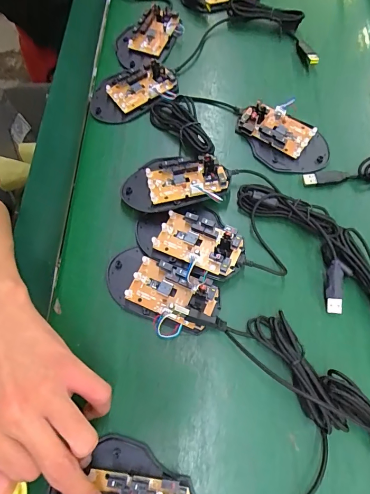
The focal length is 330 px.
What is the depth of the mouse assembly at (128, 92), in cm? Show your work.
Opposite edges: (89, 112), (175, 76)
Real size ≈ 11.4 cm
Size in the image = √((175 − 89)² + (112 − 76)²) = 93 px
Distance from the camera = focal length × real size / size in the image = 330 × 11.4 / 93 = 40.5 cm
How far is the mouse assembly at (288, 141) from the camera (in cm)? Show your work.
Opposite edges: (237, 133), (320, 133)
Real size ≈ 9.4 cm
Size in the image = 320 − 237 = 83 px
Distance from the camera = focal length × real size / size in the image = 330 × 9.4 / 83 = 37.4 cm
